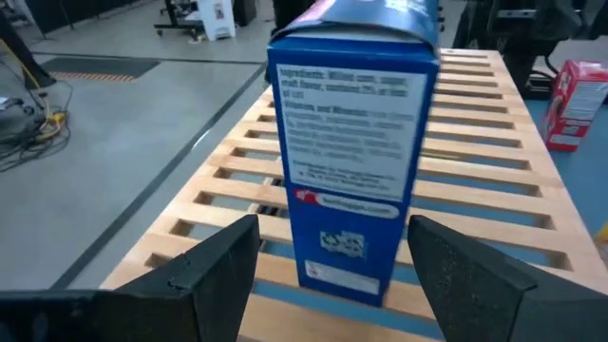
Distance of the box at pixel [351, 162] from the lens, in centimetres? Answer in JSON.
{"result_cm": 10.9}
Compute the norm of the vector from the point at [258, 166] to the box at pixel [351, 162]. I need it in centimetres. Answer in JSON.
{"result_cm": 13.6}
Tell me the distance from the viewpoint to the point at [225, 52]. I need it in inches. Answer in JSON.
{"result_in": 136.6}
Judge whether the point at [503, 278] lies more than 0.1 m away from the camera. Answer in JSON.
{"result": false}
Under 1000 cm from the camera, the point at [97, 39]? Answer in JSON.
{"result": true}
